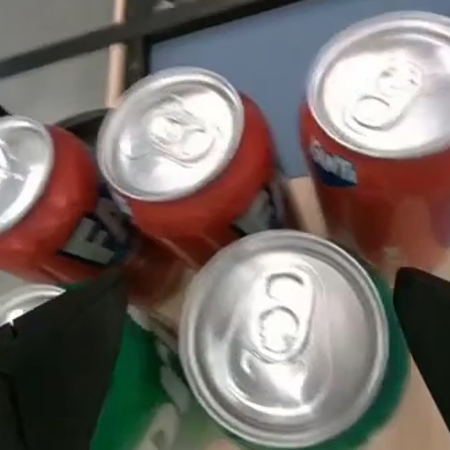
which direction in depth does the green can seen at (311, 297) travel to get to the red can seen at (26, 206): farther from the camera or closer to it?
farther

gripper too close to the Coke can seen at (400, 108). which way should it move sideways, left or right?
left

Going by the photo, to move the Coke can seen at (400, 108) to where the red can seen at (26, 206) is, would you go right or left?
left

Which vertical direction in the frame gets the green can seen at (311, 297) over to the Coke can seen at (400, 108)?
up

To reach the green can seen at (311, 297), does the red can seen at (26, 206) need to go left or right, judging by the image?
right

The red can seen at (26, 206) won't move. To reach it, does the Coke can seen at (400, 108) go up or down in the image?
down

